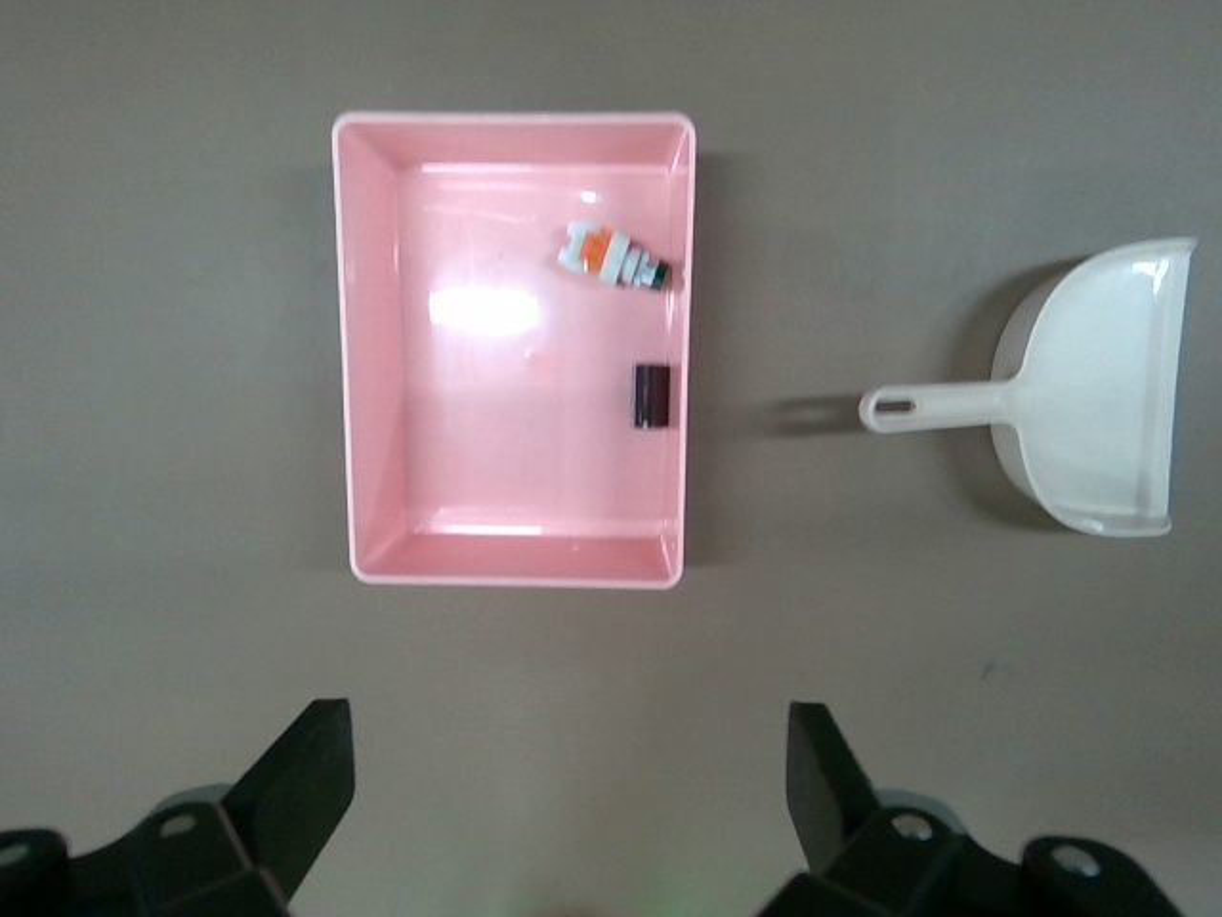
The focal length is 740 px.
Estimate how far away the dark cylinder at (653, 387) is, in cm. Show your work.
Real size ≈ 5.0 cm
Endpoints: (653, 365), (653, 428)
Size in pixels = 428 - 365 = 63 px
Distance from the camera = focal length · real size / size in pixels = 740 · 5.0 / 63 = 58.7 cm
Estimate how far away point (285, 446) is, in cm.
62.0
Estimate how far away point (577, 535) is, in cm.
62.5
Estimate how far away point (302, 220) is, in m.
0.595
